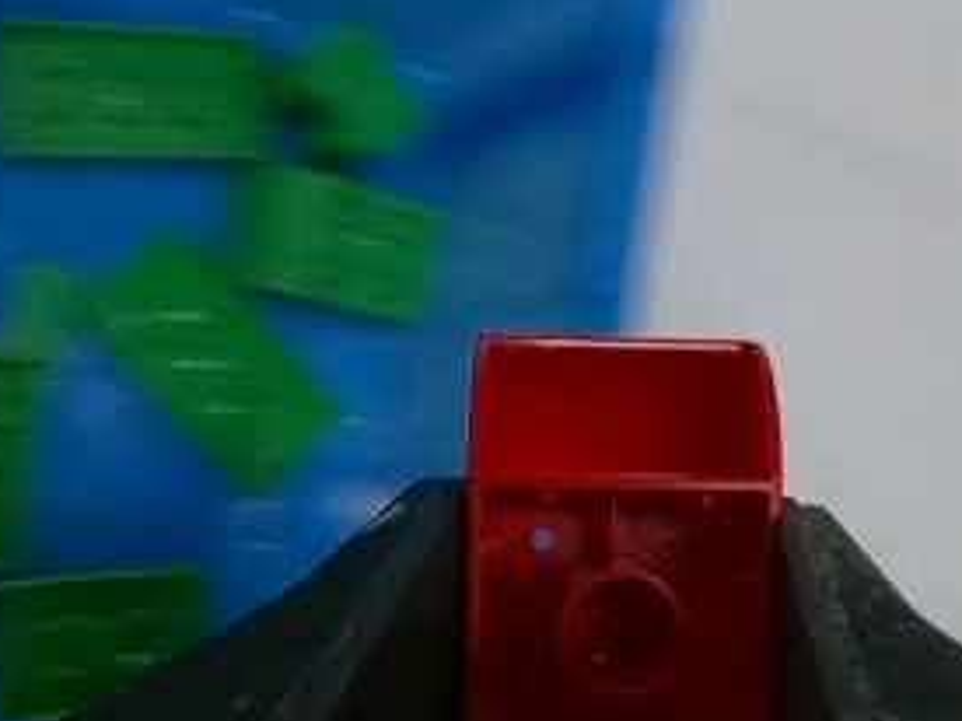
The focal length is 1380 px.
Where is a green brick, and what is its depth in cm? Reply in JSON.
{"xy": [173, 320], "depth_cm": 33.6}
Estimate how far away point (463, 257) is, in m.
0.364
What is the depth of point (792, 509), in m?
0.134
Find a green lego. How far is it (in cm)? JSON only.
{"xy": [337, 243], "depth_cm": 35.0}
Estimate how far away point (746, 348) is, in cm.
14.1
